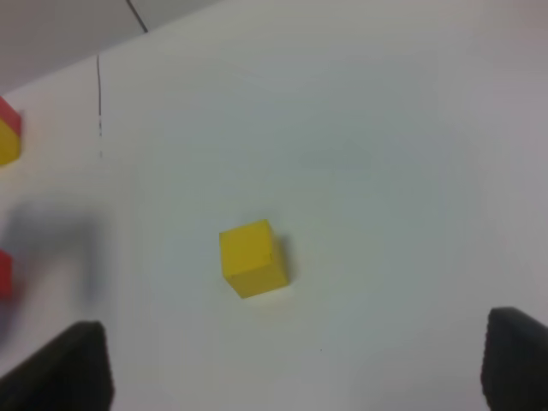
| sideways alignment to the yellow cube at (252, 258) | left: 19 millimetres |
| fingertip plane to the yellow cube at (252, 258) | 246 millimetres |
